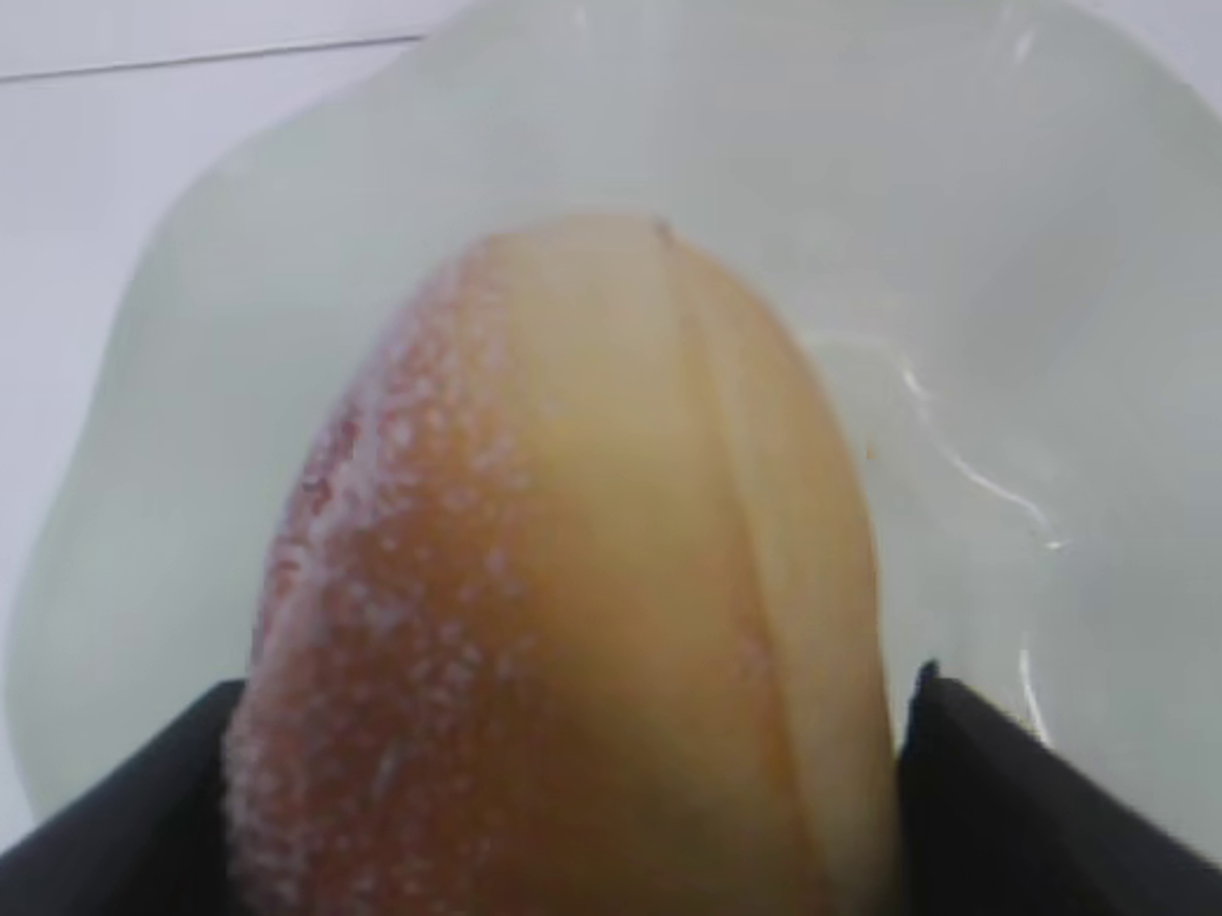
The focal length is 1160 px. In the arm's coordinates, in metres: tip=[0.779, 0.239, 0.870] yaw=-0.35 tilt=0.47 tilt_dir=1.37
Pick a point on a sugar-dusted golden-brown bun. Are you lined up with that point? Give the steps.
Sugar-dusted golden-brown bun: pixel (578, 660)
Where the gripper would land: (588, 762)
Error right in the image ≈ 0.002 m
Error up in the image ≈ 0.013 m
Image right, in the arm's axes = (cos(yaw), sin(yaw)) = (cos(-0.35), sin(-0.35)) = (0.939, -0.343)
Image up, in the arm's axes = (-sin(yaw), cos(yaw)) = (0.343, 0.939)
Move = error right × image right + error up × image up = 0.002 × (0.939, -0.343) + 0.013 × (0.343, 0.939) = (0.006, 0.012) m
New position = tip + move = (0.779, 0.239) + (0.006, 0.012) = (0.785, 0.251) m
Length of the move = √(0.006² + 0.012²) = 0.013 m
Lined up (within 0.02 m)? 0.013 < 0.02, so yes
